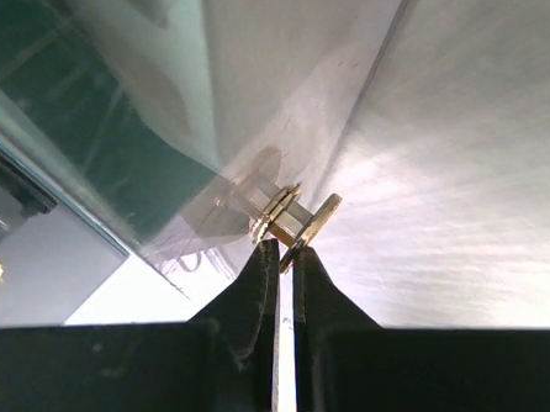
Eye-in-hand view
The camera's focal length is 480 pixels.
| the spot at pixel (546, 321) range from camera | 6.8 inches |
| distance to the spot at pixel (471, 212) minus distance to the spot at pixel (529, 58) | 2.4 inches |
| distance camera to the spot at pixel (470, 295) | 8.1 inches |
| distance from camera to the spot at pixel (403, 246) | 8.6 inches |
| the spot at pixel (545, 254) depth estimate | 5.6 inches |
| the spot at pixel (537, 116) range from camera | 4.2 inches |
